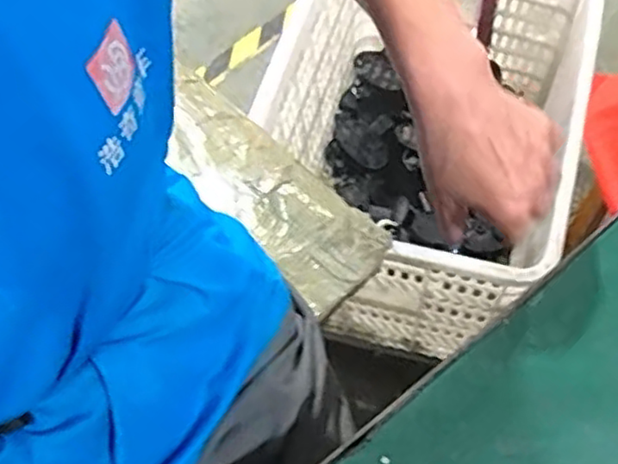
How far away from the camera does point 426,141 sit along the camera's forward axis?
0.386 m

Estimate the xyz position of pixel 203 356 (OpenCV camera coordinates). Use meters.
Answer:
(-0.064, 0.081, 0.442)

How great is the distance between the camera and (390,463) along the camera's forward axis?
41.7 centimetres

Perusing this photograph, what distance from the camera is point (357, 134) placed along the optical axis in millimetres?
1172

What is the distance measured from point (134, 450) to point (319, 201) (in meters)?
0.343

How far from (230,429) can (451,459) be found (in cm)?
15.8

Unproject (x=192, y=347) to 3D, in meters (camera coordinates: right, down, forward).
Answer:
(-0.069, 0.073, 0.430)

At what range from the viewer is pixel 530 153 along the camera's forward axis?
39.6cm

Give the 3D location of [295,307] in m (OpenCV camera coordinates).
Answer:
(-0.008, 0.063, 0.549)

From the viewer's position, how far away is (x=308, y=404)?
50.6 cm

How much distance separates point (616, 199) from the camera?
2.634 ft

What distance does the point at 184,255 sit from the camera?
45.0cm

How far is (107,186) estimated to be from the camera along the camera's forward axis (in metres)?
0.275

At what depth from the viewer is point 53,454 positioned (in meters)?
0.392
